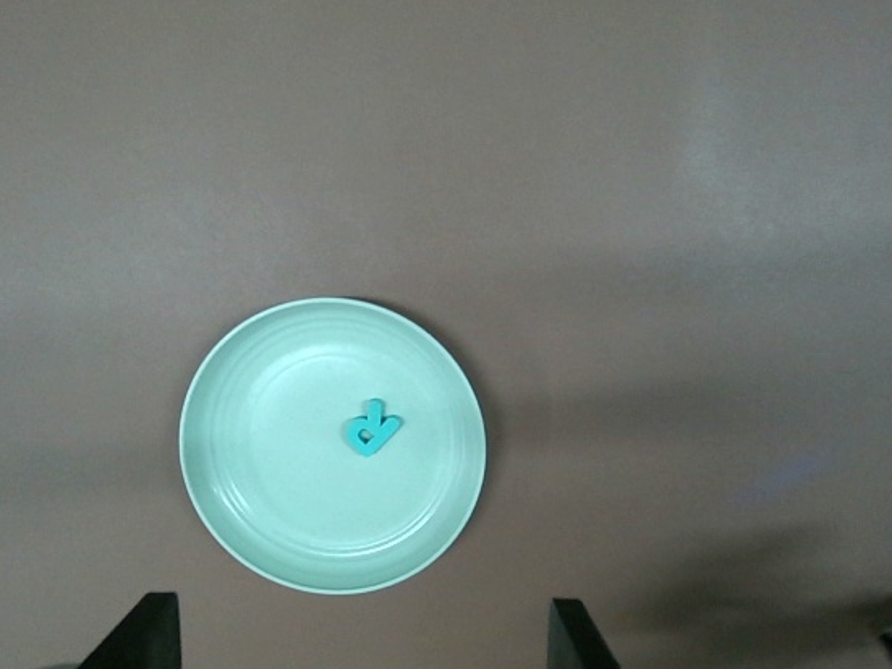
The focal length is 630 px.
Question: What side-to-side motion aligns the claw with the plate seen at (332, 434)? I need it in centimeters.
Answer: The lateral move that lines the hand up with the plate seen at (332, 434) is 3.9cm left.

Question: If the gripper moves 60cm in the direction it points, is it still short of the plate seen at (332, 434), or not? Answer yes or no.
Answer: No.

